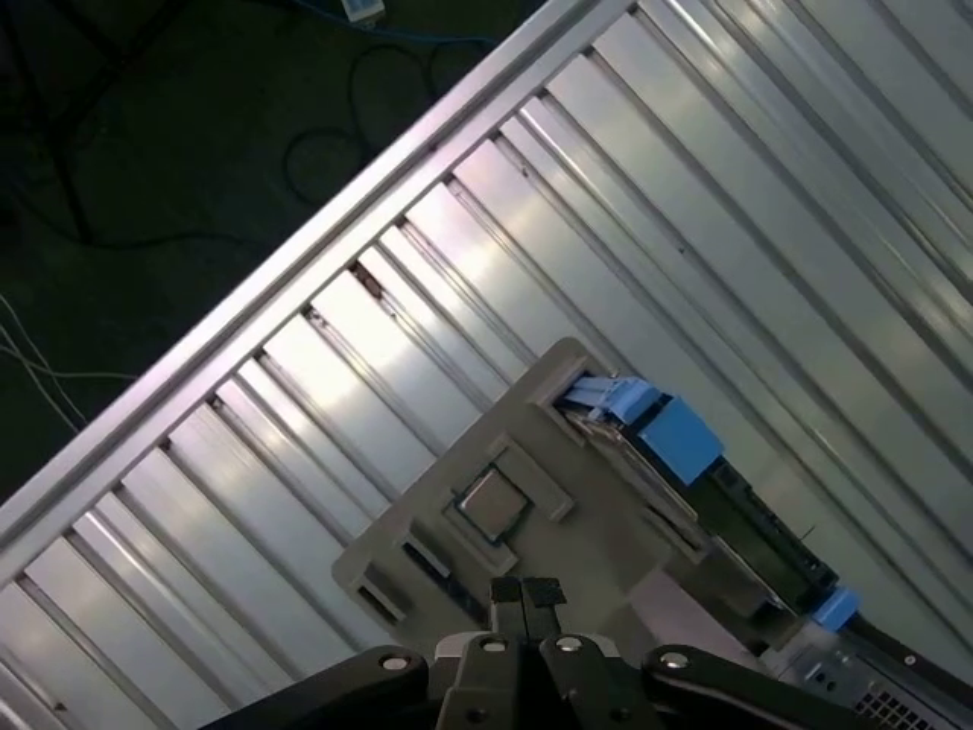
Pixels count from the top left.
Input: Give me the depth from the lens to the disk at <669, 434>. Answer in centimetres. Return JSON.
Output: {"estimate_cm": 21.8}
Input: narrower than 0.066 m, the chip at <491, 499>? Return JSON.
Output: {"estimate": true}
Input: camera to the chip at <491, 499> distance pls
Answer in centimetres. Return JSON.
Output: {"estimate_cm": 35.9}
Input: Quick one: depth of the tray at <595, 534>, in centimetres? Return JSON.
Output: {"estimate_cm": 36.9}
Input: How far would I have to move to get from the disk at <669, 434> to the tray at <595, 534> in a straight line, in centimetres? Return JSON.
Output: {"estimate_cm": 17.0}
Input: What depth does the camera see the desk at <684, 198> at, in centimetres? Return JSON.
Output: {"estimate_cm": 38.0}
